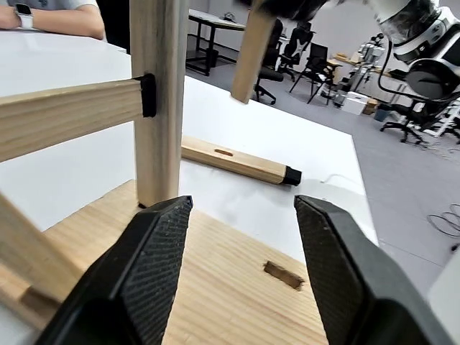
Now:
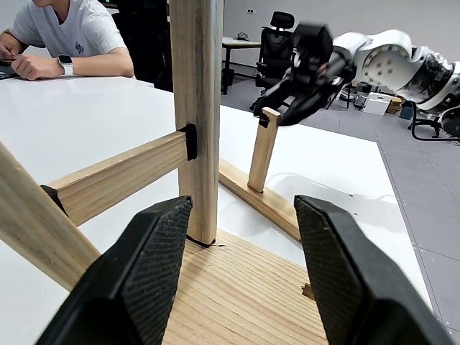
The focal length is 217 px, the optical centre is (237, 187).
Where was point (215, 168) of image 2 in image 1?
[177, 131]
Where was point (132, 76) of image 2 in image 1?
[103, 39]
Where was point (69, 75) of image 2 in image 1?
[27, 29]
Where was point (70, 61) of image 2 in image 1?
[28, 12]
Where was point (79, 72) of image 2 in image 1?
[40, 26]
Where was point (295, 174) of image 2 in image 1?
[269, 157]
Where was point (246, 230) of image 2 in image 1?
[212, 209]
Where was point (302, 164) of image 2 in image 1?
[277, 149]
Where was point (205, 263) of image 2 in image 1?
hidden
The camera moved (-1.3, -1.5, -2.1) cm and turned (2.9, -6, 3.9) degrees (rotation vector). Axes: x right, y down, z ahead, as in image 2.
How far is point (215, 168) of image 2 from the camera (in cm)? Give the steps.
In image 1: (177, 131)
Lens distortion: small
With the camera's turn undone = (177, 131) rotated by (-2.9, 6, -3.9) degrees = (198, 147)
Parallax in y = 147 - 168 = -21 px
Pixels from centre = 147 - 187 = -40 px
Depth = (focal length · move down - pixels from centre · move ahead) / parallax = (217 · (-1.5) - (-40) · (-2.1)) / (-21) = (-325.5 - 84) / (-21) = -409.5 / (-21) = 19.5 cm
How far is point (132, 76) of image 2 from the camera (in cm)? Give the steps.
In image 1: (103, 39)
Lens distortion: small
With the camera's turn undone = (103, 39) rotated by (-2.9, 6, -3.9) degrees = (128, 70)
Parallax in y = 70 - 76 = -6 px, too small to triangulate
Depth by eye ≈ 87.3 cm
